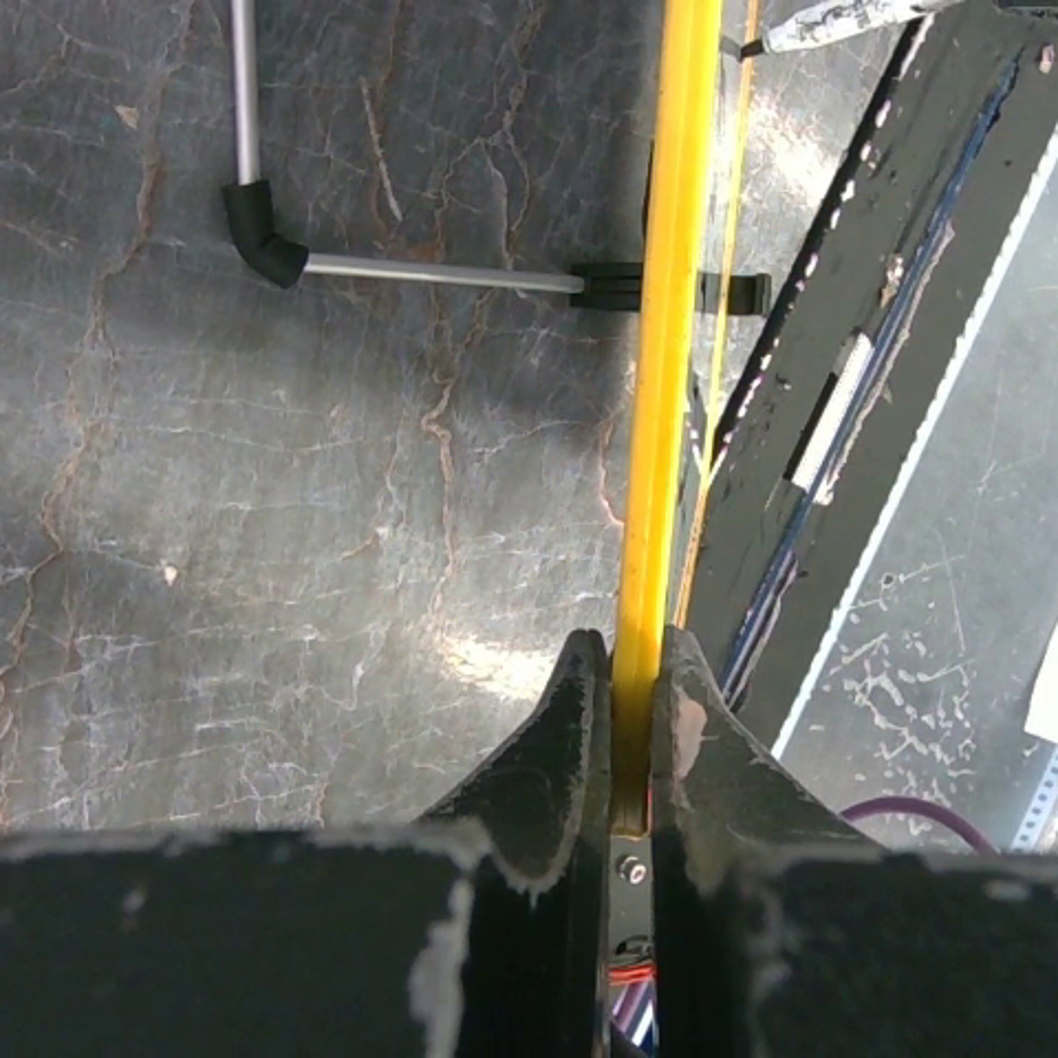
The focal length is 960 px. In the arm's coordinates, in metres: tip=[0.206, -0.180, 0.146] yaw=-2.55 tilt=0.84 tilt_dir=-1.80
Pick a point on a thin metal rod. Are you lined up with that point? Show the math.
Thin metal rod: pixel (322, 265)
Spot straight below the gripper: (293, 463)
Offset right in the image ~ 0.013 m
Offset up in the image ~ 0.050 m
Image right, in the arm's axes = (cos(yaw), sin(yaw)) = (cos(-2.55), sin(-2.55)) = (-0.830, -0.558)
Image up, in the arm's axes = (-sin(yaw), cos(yaw)) = (0.558, -0.830)
Move = offset right * image right + offset up * image up = 0.013 * (-0.830, -0.558) + 0.050 * (0.558, -0.830) = (0.017, -0.049) m
New position = tip + move = (0.206, -0.180) + (0.017, -0.049) = (0.223, -0.229) m
Distance to move = sqrt(0.017**2 + (-0.049)**2) = 0.052 m
Lined up (within 0.02 m)? 0.052 >= 0.02, so no
